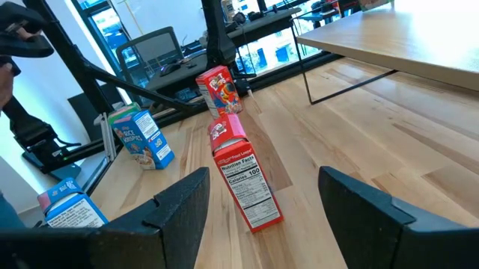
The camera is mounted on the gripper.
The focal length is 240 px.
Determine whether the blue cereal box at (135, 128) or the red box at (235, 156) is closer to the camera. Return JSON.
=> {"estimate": "red box"}
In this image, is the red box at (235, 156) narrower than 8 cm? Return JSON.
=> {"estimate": true}
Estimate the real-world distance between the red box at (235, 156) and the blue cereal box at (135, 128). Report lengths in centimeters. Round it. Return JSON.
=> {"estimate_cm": 31}
